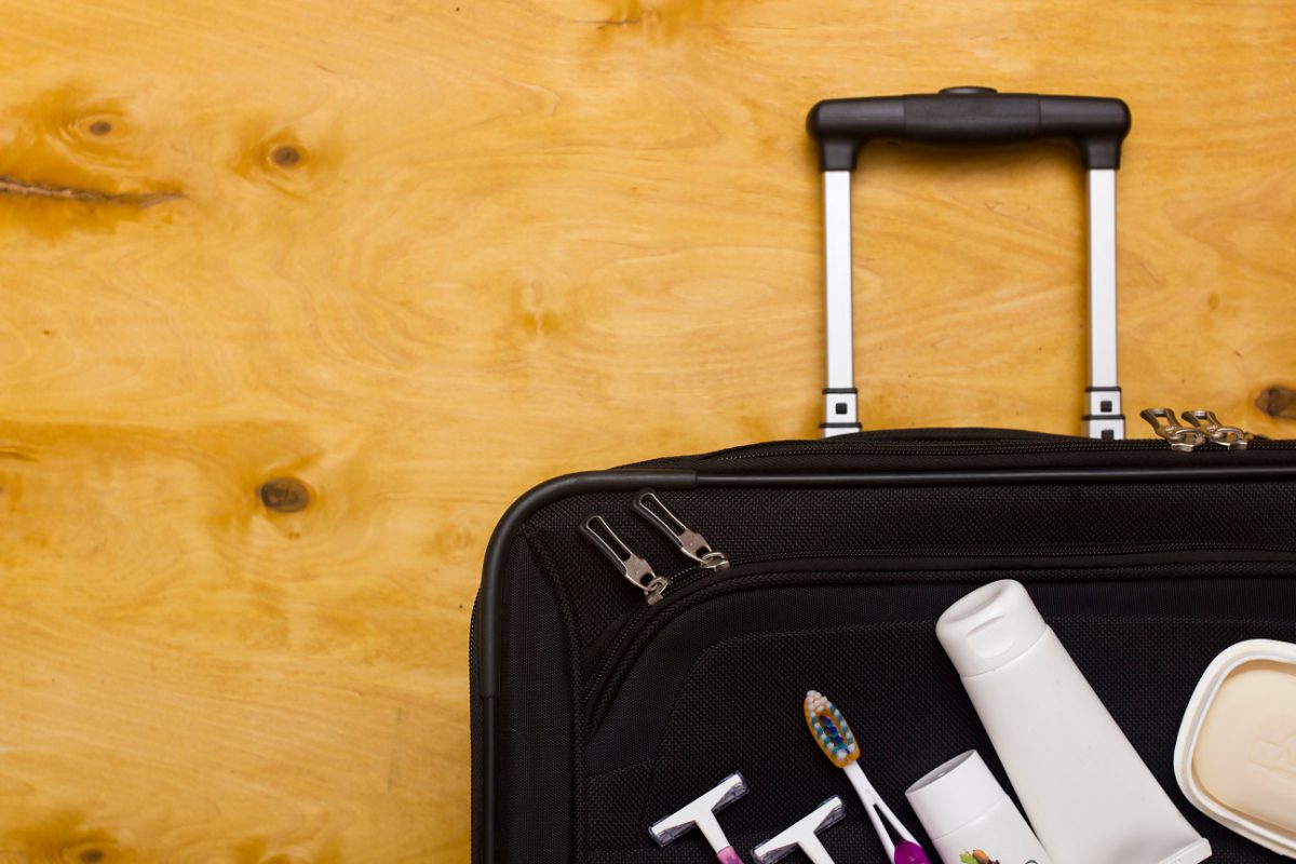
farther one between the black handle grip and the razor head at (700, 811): The black handle grip
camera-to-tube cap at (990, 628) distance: 44.0 centimetres
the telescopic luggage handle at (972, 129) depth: 54.4 centimetres
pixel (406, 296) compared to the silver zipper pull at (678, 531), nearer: The silver zipper pull at (678, 531)
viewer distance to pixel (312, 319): 57.9 centimetres
